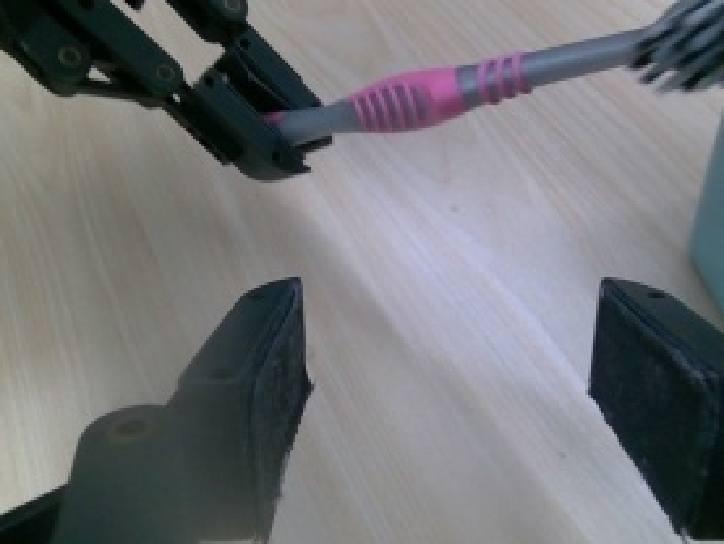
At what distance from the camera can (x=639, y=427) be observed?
0.275ft

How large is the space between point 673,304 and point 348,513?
0.14 meters

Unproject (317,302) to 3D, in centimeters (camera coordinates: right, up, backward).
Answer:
(-1.8, -1.3, -23.7)

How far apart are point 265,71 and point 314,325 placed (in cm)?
10.2

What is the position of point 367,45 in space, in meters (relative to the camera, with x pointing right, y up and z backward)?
(0.003, 0.119, -0.302)

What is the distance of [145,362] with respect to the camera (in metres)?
0.25

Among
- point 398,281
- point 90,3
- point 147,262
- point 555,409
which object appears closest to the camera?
point 90,3

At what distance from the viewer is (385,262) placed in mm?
237

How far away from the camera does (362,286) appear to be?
0.23 metres

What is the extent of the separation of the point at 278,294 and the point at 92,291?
0.21 m

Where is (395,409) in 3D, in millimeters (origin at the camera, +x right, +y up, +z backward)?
(13, -50, -207)

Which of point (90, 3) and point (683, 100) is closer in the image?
point (90, 3)

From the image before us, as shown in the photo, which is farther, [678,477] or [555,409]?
[555,409]

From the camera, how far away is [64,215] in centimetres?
30.1

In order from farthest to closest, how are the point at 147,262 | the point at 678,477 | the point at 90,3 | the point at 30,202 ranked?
the point at 30,202 > the point at 147,262 > the point at 90,3 > the point at 678,477

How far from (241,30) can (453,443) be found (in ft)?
0.49

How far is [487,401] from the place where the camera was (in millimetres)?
199

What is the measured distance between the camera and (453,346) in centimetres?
21.2

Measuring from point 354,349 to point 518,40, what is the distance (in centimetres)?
17.2

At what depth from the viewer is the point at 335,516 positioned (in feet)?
0.64

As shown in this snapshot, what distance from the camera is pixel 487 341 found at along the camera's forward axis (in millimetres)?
209

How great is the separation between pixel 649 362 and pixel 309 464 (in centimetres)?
15.1

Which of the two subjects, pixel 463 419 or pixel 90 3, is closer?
pixel 90 3
